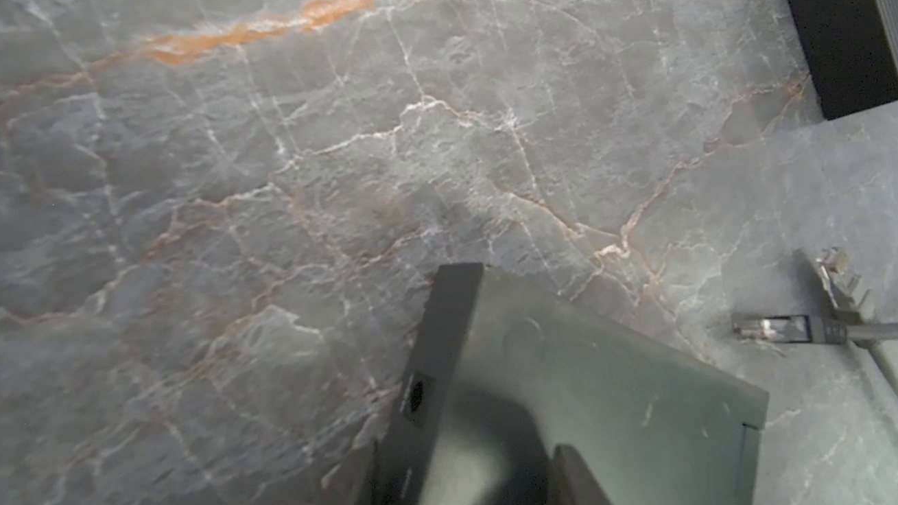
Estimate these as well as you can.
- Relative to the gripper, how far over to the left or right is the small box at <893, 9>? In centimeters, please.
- Approximately 18.2 centimeters right.
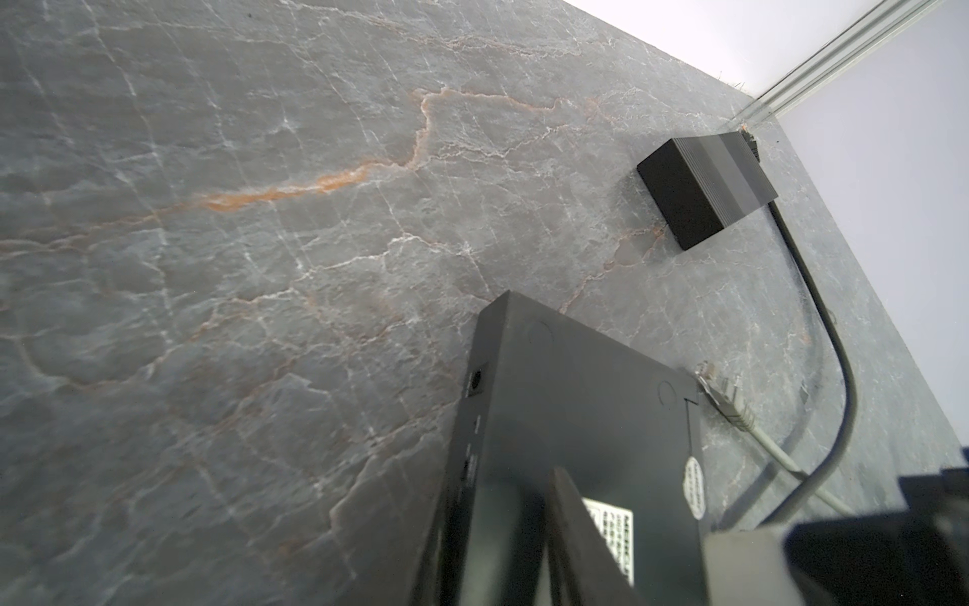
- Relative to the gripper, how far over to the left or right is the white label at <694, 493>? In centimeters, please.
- Approximately 7.7 centimeters right.
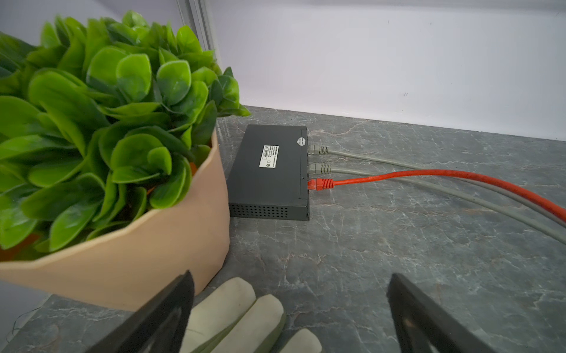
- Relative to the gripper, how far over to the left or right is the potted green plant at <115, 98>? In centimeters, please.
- Approximately 7.6 centimeters left.
